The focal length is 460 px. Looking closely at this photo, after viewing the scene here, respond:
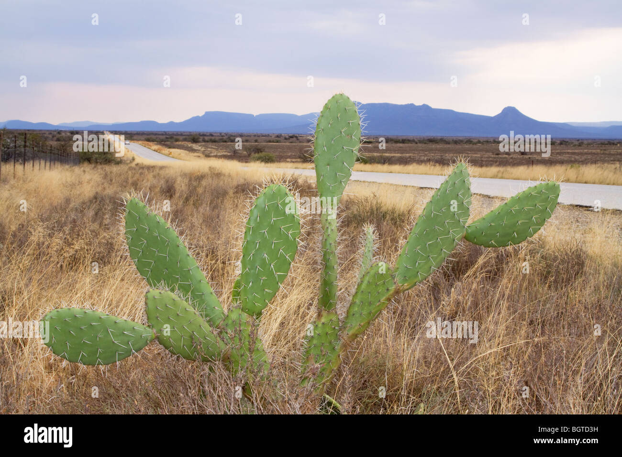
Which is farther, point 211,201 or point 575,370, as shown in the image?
point 211,201

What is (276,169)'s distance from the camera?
23.6 m

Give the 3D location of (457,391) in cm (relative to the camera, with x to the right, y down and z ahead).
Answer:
(84, 94, 267)

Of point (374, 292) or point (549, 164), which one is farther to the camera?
point (549, 164)

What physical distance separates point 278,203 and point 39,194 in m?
9.50

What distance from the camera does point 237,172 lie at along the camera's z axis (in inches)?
701

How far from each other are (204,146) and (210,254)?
75358 mm

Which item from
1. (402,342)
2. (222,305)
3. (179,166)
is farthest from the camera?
(179,166)

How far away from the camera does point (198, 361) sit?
97.8 inches

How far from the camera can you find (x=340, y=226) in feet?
24.8

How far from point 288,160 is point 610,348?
139 feet

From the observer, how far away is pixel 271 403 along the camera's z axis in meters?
2.40

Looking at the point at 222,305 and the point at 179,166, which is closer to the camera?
the point at 222,305

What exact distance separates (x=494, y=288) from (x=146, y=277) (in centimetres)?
342

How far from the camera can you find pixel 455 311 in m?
4.20

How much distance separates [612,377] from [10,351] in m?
4.00

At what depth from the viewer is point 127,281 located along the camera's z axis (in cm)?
442

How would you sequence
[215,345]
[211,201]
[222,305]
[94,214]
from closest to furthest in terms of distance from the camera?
[215,345] → [222,305] → [94,214] → [211,201]

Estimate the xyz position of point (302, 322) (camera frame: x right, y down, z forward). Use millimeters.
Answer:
(-67, 749, 3693)

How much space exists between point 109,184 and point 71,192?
2.71 m

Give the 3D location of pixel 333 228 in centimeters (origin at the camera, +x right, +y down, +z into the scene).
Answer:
(13, 0, 276)

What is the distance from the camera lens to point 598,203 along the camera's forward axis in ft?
31.7

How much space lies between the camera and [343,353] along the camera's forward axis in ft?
9.29
